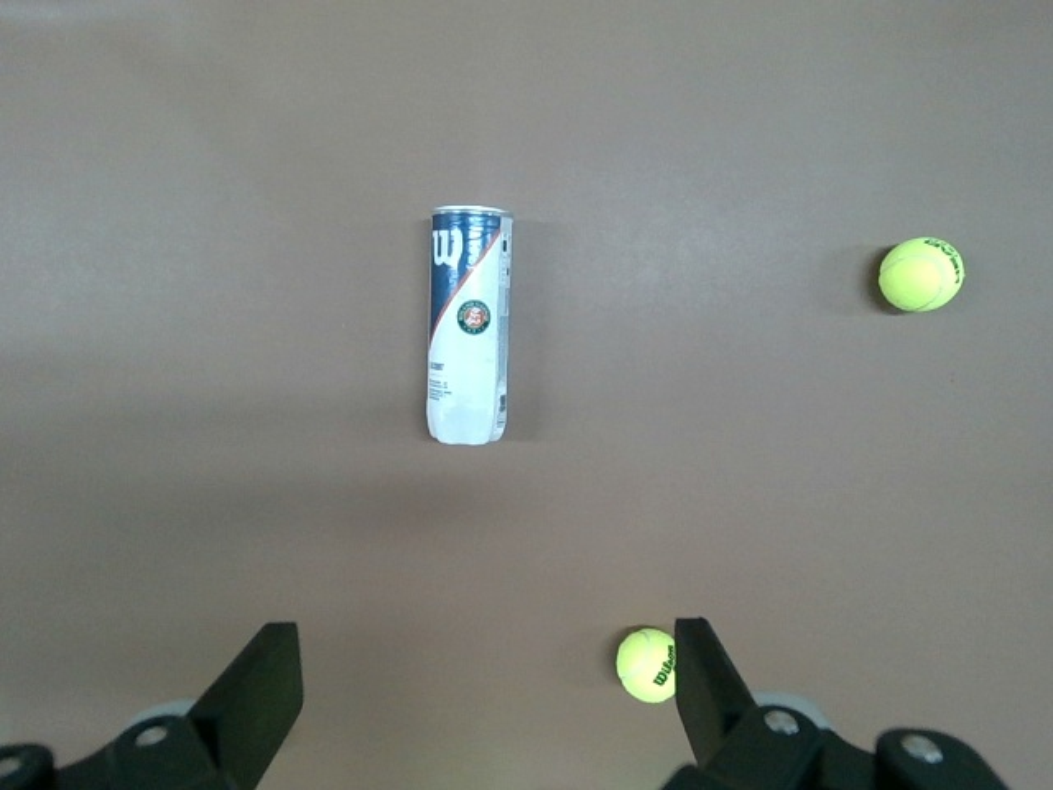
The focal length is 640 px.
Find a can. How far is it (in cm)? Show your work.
Pixel: (469, 234)
Endpoints: (466, 444), (472, 207)
Apparent size = sqrt((472 - 466)**2 + (444 - 207)**2) = 237 px
Physical size ~ 20.6 cm
Depth = focal length * physical size / apparent size = 640 * 20.6 / 237 = 55.6 cm
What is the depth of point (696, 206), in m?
0.603
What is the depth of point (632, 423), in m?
0.637
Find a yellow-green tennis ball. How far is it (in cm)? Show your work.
Pixel: (923, 270)
Endpoints: (895, 248), (948, 300)
Apparent size = sqrt((948 - 895)**2 + (300 - 248)**2) = 74 px
Physical size ~ 6.5 cm
Depth = focal length * physical size / apparent size = 640 * 6.5 / 74 = 56.2 cm
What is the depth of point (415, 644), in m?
0.680
